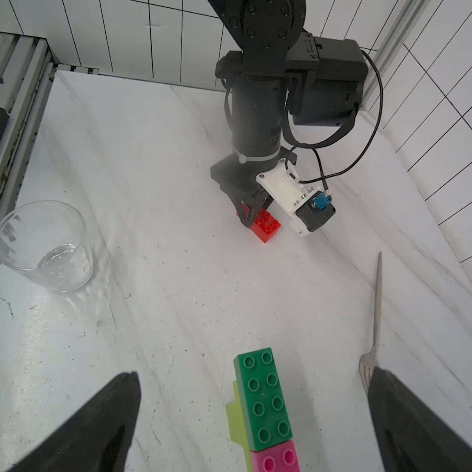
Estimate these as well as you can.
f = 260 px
Would a coin placed midway between the fork located at [377, 302] and the green block located at [263, 402] be on the right of the green block located at [263, 402] in the photo? Return JSON.
Answer: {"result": "yes"}
Is it true or false that the green block located at [263, 402] lies on the side of the fork located at [377, 302] opposite the left? Return JSON.
Answer: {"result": "false"}
